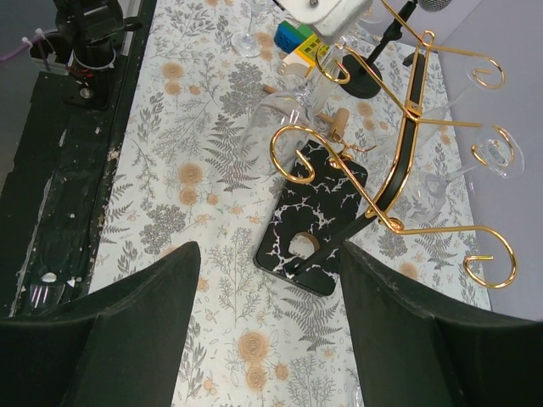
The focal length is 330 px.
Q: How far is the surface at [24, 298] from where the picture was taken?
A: 16.9in.
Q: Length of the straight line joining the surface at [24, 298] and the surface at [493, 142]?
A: 23.9in.
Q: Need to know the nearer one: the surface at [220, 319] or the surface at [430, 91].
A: The surface at [220, 319].
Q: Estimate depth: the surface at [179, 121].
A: 23.1in.
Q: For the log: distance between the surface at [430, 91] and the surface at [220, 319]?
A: 28.6in.
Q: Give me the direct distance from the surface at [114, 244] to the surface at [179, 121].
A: 9.4in.
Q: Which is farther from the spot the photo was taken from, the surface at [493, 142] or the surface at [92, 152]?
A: The surface at [92, 152].
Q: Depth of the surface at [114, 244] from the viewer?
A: 19.0in.
